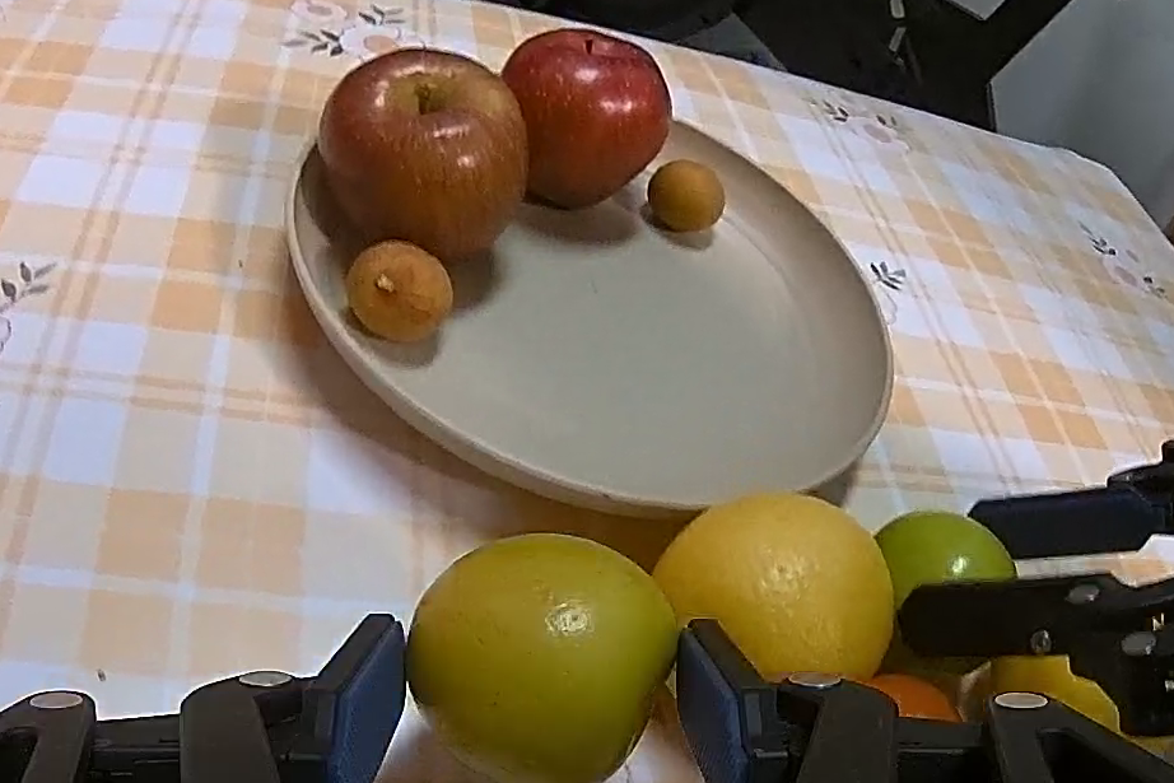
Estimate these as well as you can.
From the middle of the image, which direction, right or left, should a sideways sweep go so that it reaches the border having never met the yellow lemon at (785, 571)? left
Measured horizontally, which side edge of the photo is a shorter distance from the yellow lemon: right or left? right
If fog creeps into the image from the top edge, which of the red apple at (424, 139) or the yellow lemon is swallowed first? the red apple
